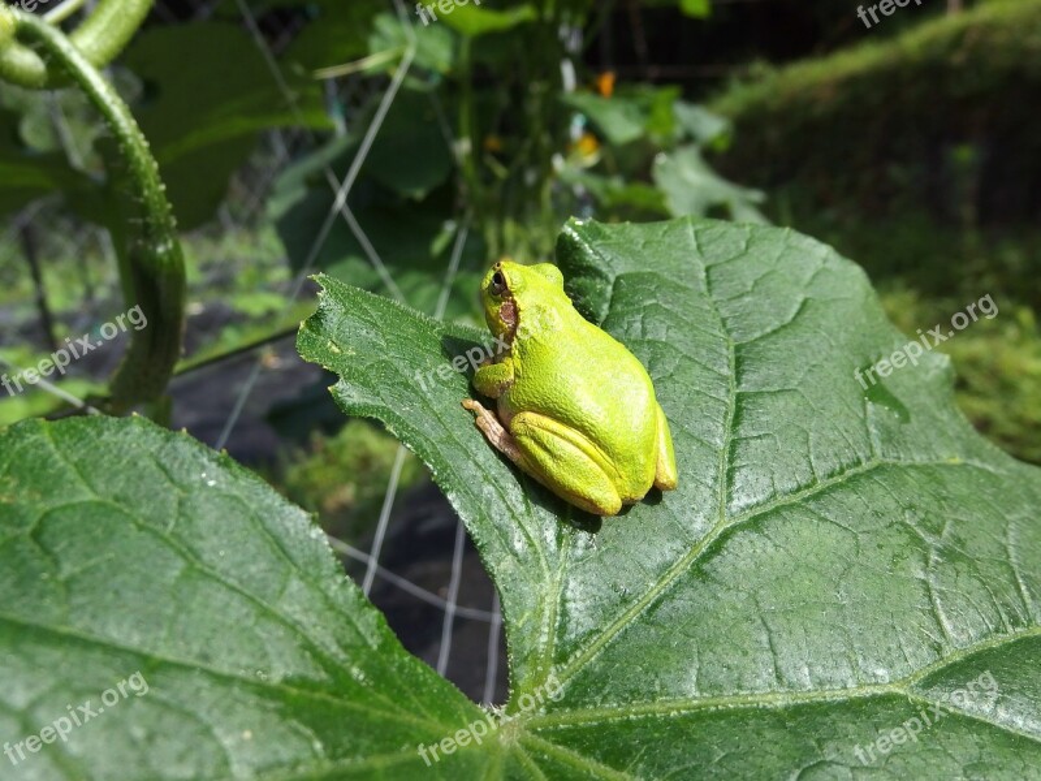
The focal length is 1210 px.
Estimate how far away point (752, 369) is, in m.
0.151
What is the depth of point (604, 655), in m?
0.127
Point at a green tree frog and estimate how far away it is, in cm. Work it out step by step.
Position in the image: (567, 396)
Edge pixels: (489, 271), (633, 500)
Apparent span = √((633 - 489)² + (500 - 271)²) = 271 px
True span ≈ 3.1 cm
Distance from the camera = focal length · true span / apparent span = 1210 · 3.1 / 271 = 13.8 cm
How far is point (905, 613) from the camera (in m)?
0.132
